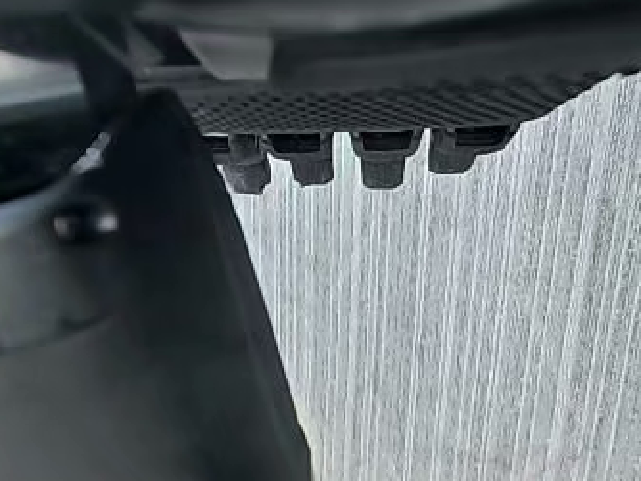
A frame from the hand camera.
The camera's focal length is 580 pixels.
Q: If you stretched a string from point (467, 449) straight to point (194, 92), how long would it be?
A: Best guess: 75.2 centimetres.
Q: Where along the depth axis is point (467, 449), counting from the camera?
A: Roughly 73.3 centimetres from the viewpoint.
Q: How distant is point (615, 380) from point (334, 112)?
A: Looks like 63.2 centimetres.
Q: Compare point (194, 92) with point (615, 380): which one is closer to the camera?
A: That would be point (194, 92).
